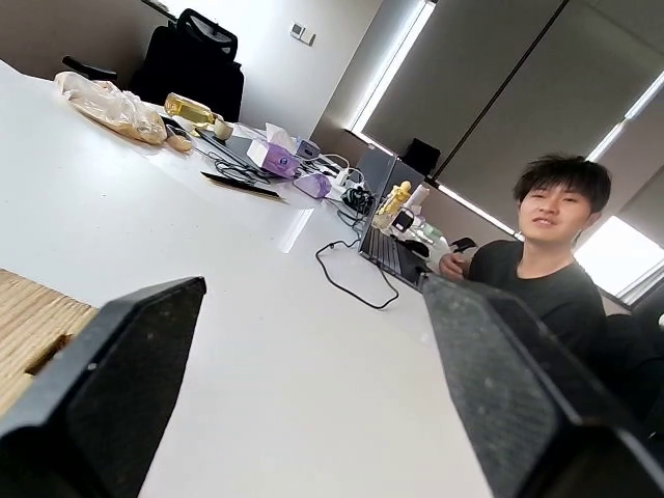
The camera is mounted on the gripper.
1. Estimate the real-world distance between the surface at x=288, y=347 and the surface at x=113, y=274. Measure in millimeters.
173 millimeters.
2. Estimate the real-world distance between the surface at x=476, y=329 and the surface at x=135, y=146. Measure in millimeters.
590 millimeters.
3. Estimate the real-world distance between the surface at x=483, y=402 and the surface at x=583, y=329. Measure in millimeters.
856 millimeters.
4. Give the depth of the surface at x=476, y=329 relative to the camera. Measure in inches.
2.8 inches.
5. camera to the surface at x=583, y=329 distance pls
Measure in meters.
0.715 meters.
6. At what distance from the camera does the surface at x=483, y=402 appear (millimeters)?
68 millimeters.
